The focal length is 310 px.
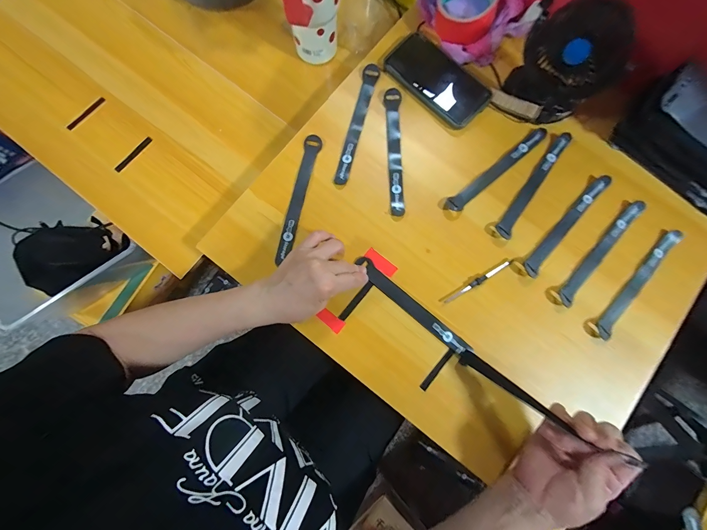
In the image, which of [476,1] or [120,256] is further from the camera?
[120,256]

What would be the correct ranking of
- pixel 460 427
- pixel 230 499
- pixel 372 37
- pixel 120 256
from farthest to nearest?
1. pixel 120 256
2. pixel 372 37
3. pixel 460 427
4. pixel 230 499

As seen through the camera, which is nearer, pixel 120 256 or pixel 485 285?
pixel 485 285

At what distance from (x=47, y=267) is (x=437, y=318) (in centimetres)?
75.6

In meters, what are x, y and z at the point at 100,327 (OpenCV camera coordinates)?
(-0.284, 0.071, 0.342)

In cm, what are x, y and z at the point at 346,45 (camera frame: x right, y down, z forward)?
(-1.3, -39.0, 54.2)

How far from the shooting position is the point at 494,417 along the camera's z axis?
39.3 cm

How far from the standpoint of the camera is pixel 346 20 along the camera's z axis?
51.8cm

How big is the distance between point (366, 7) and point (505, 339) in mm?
565

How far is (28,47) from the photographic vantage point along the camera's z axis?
0.578 metres

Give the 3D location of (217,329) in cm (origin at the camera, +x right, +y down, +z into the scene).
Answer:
(-15.7, 7.5, 35.3)

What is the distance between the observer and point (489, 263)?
427mm

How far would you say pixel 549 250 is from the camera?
1.418 feet

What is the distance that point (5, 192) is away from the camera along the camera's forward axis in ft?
2.153

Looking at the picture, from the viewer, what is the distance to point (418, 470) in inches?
33.02

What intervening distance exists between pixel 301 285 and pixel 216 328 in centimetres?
11.1

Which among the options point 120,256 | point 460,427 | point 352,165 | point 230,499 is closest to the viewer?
point 230,499

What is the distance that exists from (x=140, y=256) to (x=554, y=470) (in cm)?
86.8

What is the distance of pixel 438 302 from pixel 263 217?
27.1 centimetres

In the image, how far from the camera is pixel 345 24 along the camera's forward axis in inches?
20.55

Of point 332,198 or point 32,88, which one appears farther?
point 32,88

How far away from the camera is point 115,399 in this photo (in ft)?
1.317

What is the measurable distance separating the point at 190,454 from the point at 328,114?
1.482 ft
